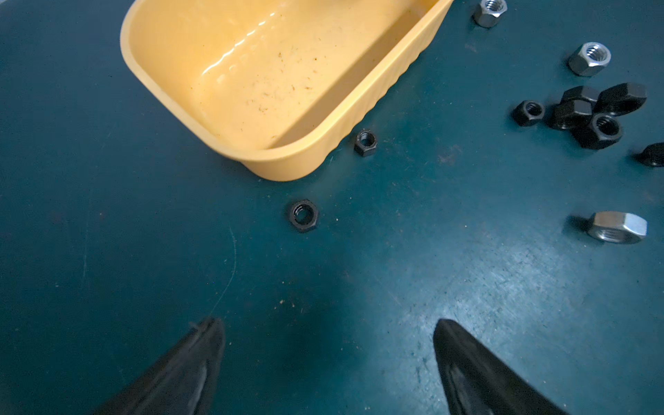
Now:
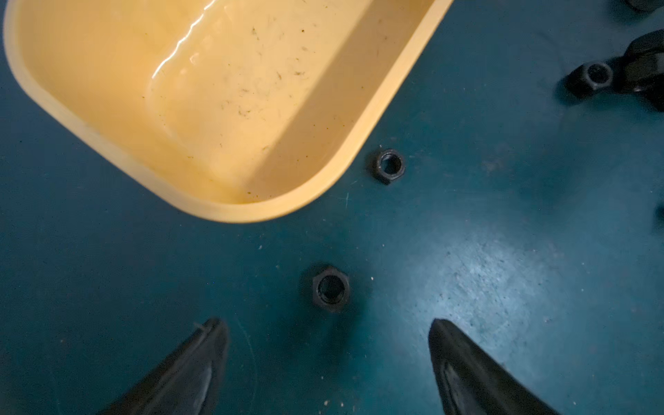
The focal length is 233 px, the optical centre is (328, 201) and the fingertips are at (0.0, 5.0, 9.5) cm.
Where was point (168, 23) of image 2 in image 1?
[217, 41]
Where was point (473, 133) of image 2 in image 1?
[435, 134]
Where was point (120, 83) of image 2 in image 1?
[179, 72]
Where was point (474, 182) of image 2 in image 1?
[428, 168]
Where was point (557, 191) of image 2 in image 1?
[491, 187]
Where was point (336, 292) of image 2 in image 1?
[306, 217]
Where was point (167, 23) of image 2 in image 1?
[217, 40]
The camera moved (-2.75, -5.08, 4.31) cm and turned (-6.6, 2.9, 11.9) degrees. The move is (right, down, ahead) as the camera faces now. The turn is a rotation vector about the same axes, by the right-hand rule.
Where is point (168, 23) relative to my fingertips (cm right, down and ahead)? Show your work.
Match in image 1: (217, 41)
Lens distortion: small, but non-square pixels can throw off triangulation
Depth ~ 15.3 cm
Right of the camera ~ -10.6 cm
Down from the camera ~ -11.0 cm
Offset = (right, down, depth) - fingertips = (-10.6, -11.0, 15.3) - (0.0, 5.0, 9.5) = (-10.6, -16.0, 5.8) cm
Is that point where the fingertips would close? no
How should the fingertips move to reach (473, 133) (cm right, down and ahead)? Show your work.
Match in image 1: (435, 134)
Lens distortion: small
Without the rotation = (435, 134) rotated by (6.6, -2.9, -11.9) degrees = (406, 85)
Parallax in x = 406 - 473 = -67 px
Pixels from centre = 406 - 328 = 78 px
Depth = (focal length * move right - pixels from centre * move ahead) / parallax = (233 * (-2.75) - 78 * 4.31) / (-67) = (-640.75 - 336.18) / (-67) = -976.93 / (-67) = 14.6 cm
Right of the camera ~ 9.1 cm
Down from the camera ~ -4.0 cm
Offset = (right, down, depth) - fingertips = (9.1, -4.0, 14.6) - (0.0, 5.0, 9.5) = (9.1, -9.0, 5.1) cm
Is that point where the fingertips would close? no
